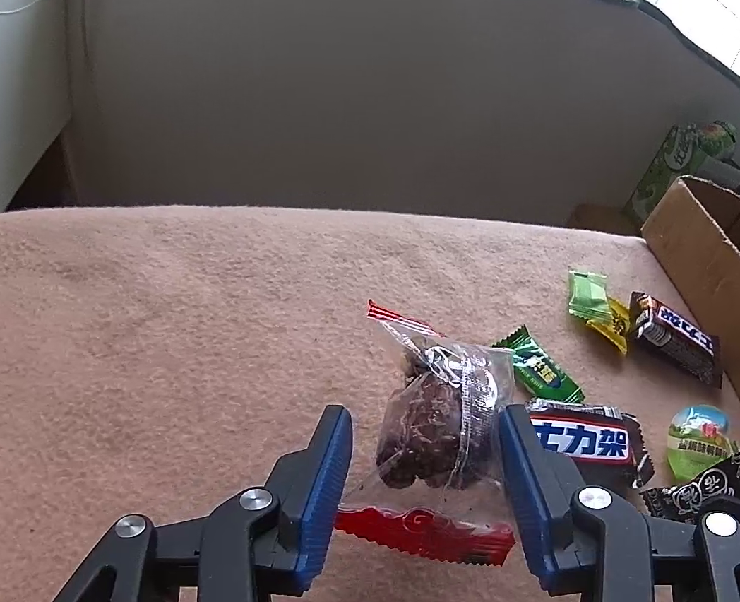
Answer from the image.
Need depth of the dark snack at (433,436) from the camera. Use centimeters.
10.5 cm
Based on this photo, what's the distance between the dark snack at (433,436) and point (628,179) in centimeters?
94.0 cm
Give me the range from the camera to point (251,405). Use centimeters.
15.7 cm
